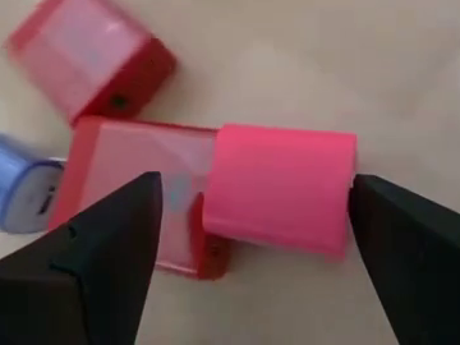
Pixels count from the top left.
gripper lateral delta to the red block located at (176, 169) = left 2.2 cm
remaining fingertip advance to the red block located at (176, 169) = 1.3 cm
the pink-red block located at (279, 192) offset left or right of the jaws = right 0.6 cm
